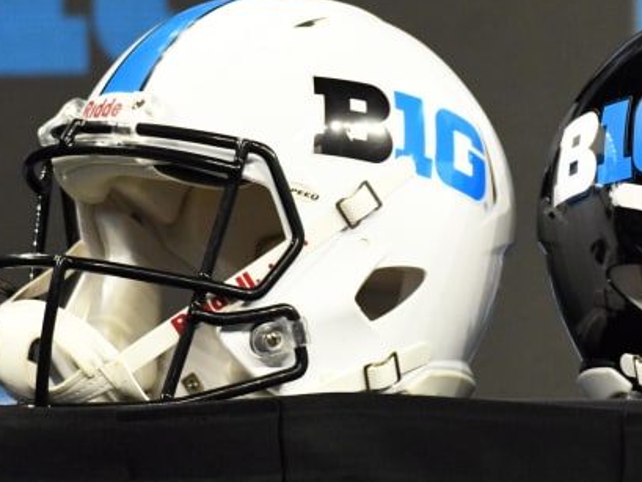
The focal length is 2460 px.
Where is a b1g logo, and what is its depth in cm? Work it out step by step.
Location: (377, 143)
Opposite edges: (314, 91), (485, 167)
Size in pixels = sqrt((485 - 314)**2 + (167 - 91)**2) = 187 px
Physical size ~ 11.2 cm
Depth = focal length * physical size / size in pixels = 2460 * 11.2 / 187 = 147.3 cm
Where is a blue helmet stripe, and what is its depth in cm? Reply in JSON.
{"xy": [156, 47], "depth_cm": 148.3}
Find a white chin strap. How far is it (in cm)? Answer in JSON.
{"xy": [151, 350], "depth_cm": 141.5}
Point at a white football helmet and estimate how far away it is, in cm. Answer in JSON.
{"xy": [255, 220], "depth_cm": 154.2}
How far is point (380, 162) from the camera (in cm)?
145.7
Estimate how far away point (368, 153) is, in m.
1.455
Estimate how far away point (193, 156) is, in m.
1.407
